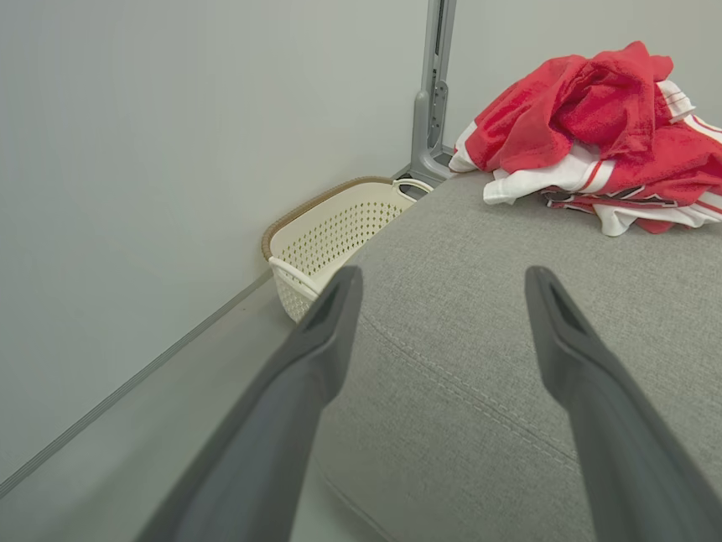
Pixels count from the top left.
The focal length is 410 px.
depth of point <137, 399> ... 55.1 centimeters
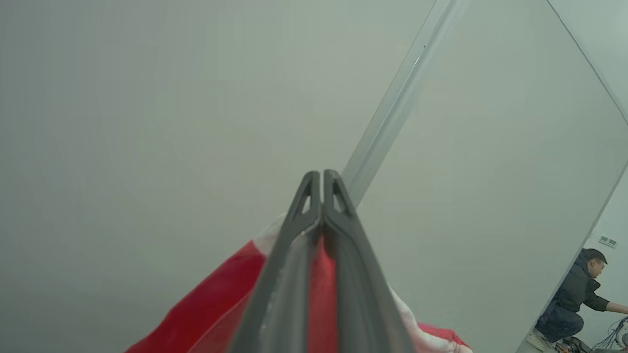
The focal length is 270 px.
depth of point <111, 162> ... 37.1 centimeters
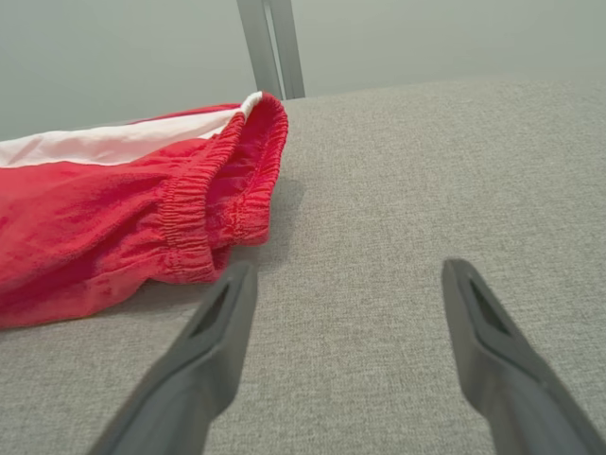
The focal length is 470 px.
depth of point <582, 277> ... 21.3 centimeters
